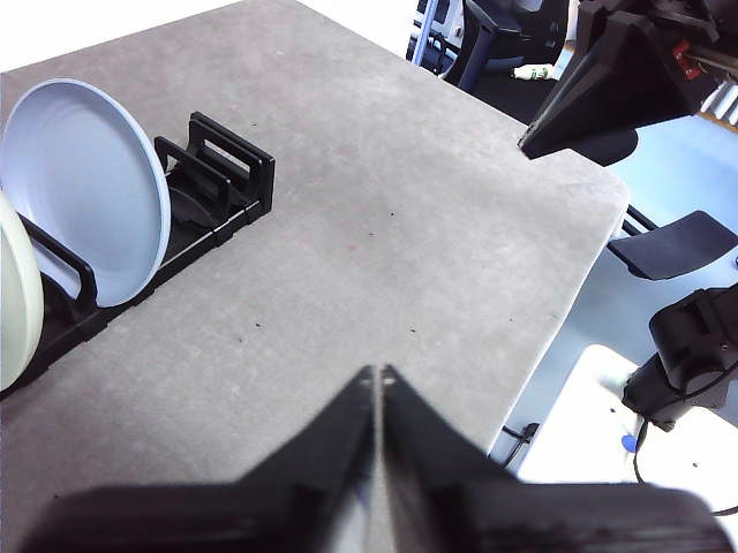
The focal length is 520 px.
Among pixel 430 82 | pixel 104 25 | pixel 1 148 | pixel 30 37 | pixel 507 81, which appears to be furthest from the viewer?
pixel 507 81

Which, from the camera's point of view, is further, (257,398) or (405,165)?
(405,165)

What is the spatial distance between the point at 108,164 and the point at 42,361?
178 mm

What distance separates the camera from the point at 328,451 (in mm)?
88

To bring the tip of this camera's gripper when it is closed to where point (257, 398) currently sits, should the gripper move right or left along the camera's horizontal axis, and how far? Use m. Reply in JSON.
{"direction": "left", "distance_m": 0.109}

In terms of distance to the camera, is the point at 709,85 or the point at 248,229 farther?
the point at 248,229

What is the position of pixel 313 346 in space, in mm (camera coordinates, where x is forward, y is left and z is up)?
(528, 65, -70)

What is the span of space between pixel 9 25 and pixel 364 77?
0.512 metres

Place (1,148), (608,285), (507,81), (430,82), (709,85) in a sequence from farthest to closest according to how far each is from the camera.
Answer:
(608,285)
(507,81)
(430,82)
(1,148)
(709,85)

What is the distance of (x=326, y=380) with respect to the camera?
506 mm

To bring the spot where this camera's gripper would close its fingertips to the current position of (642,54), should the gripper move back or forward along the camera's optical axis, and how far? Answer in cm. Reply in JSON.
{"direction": "forward", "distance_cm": 9.2}

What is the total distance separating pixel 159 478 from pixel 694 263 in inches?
52.49

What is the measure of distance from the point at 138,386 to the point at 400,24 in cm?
145.3

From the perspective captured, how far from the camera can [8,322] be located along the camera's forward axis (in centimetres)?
40.2

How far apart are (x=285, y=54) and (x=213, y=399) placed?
65.4 centimetres

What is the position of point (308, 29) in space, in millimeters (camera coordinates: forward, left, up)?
(979, 129, 462)

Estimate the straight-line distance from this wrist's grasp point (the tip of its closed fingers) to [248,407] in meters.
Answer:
0.368

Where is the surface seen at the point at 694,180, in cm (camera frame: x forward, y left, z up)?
(252.5, -152.1, 46.7)

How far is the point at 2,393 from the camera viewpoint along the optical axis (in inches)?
16.89

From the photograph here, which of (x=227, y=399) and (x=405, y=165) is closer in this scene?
(x=227, y=399)

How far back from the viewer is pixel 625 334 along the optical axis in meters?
1.718

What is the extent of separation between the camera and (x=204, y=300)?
0.539 m

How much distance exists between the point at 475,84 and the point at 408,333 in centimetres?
118.4

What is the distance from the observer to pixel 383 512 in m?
0.439

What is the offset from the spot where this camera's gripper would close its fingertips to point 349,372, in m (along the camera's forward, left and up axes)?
(0.385, 0.027, -0.068)

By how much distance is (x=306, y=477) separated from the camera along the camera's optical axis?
0.261 feet

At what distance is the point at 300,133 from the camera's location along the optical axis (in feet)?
2.506
